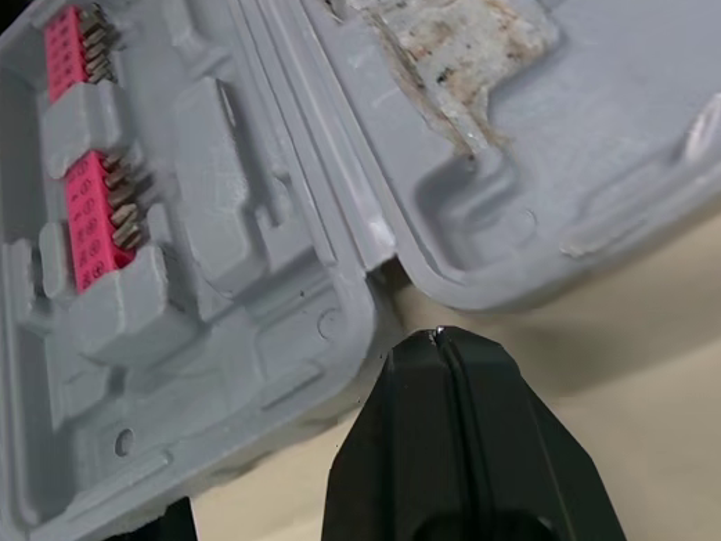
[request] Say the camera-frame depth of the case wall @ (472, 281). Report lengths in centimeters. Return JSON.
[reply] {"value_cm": 9.9}
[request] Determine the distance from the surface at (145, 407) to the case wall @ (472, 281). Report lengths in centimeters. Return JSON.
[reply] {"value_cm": 9.9}
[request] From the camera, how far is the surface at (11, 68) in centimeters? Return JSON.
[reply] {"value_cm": 22.4}
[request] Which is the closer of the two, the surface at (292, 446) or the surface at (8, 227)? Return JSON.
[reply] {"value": "surface at (292, 446)"}
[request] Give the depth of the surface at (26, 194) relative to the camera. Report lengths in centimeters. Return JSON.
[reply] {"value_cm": 19.7}
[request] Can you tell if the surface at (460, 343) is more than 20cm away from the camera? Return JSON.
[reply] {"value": false}
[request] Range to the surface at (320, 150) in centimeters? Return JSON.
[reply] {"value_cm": 12.9}
